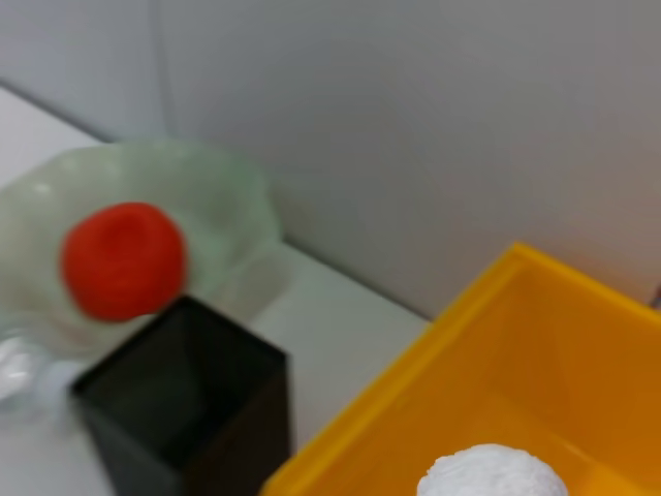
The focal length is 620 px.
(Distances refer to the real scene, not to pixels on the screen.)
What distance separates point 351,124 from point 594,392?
220mm

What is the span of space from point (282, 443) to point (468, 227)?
0.175 metres

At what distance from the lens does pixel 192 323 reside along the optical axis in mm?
325

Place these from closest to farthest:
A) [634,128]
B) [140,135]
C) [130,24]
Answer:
1. [634,128]
2. [130,24]
3. [140,135]

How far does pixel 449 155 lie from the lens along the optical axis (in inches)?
14.74

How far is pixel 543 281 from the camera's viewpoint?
0.354 metres

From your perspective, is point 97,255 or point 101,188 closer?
point 97,255

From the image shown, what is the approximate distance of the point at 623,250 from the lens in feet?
1.116

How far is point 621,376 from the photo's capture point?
34.8 cm

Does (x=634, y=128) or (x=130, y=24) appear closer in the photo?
(x=634, y=128)

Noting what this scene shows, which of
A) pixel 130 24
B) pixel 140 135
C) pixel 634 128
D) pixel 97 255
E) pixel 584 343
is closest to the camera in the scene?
pixel 634 128

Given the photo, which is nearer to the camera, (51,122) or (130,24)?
(130,24)

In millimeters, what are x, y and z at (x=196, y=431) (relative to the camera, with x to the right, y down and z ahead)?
(-82, 106, 365)

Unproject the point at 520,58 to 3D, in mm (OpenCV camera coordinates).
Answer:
(91, -96, 315)

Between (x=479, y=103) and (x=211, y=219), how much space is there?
25.0cm

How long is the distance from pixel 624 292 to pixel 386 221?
0.159m

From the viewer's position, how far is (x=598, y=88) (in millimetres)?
300

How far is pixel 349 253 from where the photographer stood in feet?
1.594

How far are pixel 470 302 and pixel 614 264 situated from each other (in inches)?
3.47

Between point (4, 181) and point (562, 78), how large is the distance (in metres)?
0.483

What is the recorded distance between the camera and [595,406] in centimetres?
36.7

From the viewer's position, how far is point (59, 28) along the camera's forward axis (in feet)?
1.862

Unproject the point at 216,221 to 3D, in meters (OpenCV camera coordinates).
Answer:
(-0.098, -0.022, 0.504)
